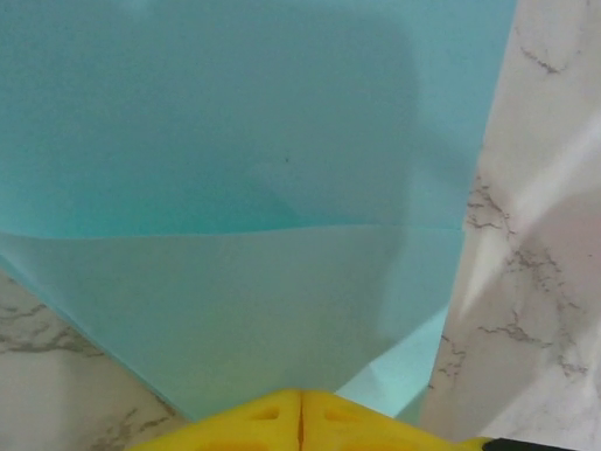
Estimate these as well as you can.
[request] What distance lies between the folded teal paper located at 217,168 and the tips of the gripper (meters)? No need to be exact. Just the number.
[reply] 0.05
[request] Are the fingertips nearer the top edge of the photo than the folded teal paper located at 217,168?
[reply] no
